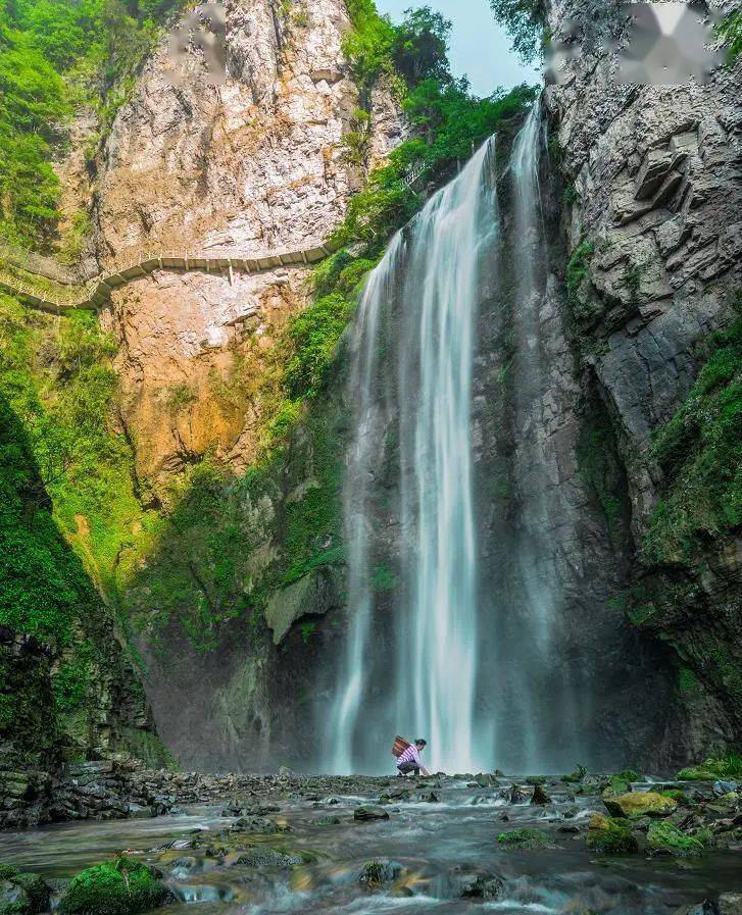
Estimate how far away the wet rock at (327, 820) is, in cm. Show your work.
Endpoints: (311, 822), (340, 820)
True size ≈ 32.6 cm
Apparent size = sqrt((340 - 311)^2 + (822 - 820)^2) = 29 px
Focal length ≈ 610 px
Distance from the camera = focal length * true size / apparent size = 610 * 32.6 / 29 = 685.7 cm
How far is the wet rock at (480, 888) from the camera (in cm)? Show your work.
Endpoints: (456, 887), (504, 887)
True size ≈ 31.3 cm
Apparent size = 504 - 456 = 48 px
Distance from the camera = focal length * true size / apparent size = 610 * 31.3 / 48 = 397.8 cm
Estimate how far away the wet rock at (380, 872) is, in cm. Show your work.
Endpoints: (359, 873), (401, 873)
True size ≈ 30.0 cm
Apparent size = 401 - 359 = 42 px
Distance from the camera = focal length * true size / apparent size = 610 * 30.0 / 42 = 435.7 cm
